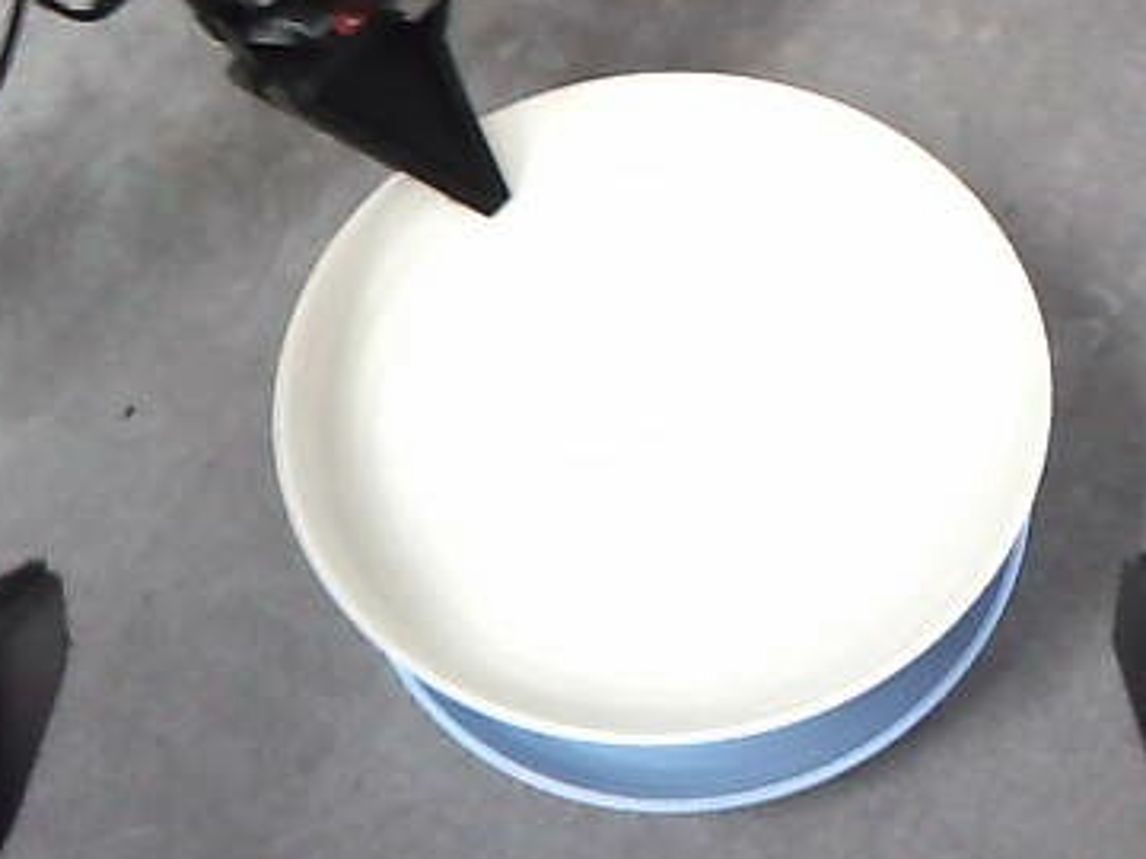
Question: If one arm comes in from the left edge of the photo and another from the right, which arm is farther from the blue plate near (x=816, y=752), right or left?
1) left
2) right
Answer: 1

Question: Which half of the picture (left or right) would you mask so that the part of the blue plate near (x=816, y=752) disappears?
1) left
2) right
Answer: 2

